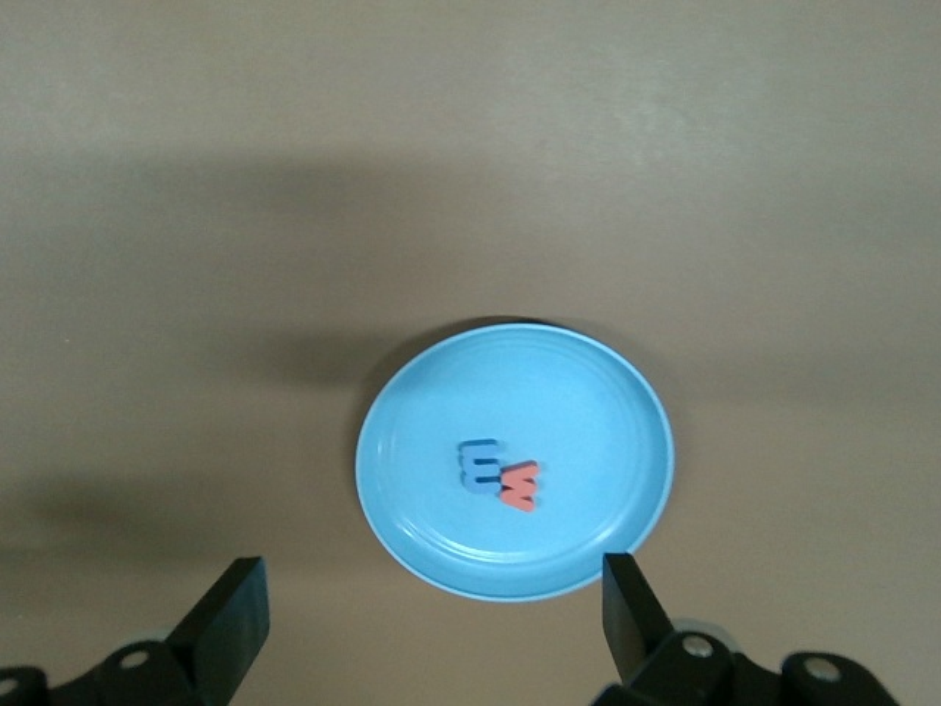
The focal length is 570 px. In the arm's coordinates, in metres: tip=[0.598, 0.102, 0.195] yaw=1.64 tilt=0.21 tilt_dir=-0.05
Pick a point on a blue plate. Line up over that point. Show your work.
Blue plate: pixel (515, 452)
Where the gripper would land: (459, 353)
Offset right in the image: about 0.034 m
Offset up in the image: about -0.070 m
Image right, in the arm's axes = (cos(yaw), sin(yaw)) = (cos(1.64), sin(1.64)) = (-0.069, 0.998)
Image up, in the arm's axes = (-sin(yaw), cos(yaw)) = (-0.998, -0.069)
Move = offset right * image right + offset up * image up = 0.034 * (-0.069, 0.998) + (-0.070) * (-0.998, -0.069) = (0.068, 0.039) m
New position = tip + move = (0.598, 0.102) + (0.068, 0.039) = (0.666, 0.141) m
Length of the move = sqrt(0.068^2 + 0.039^2) = 0.078 m
Already lined up (within 0.02 m)? 0.078 >= 0.02, so no
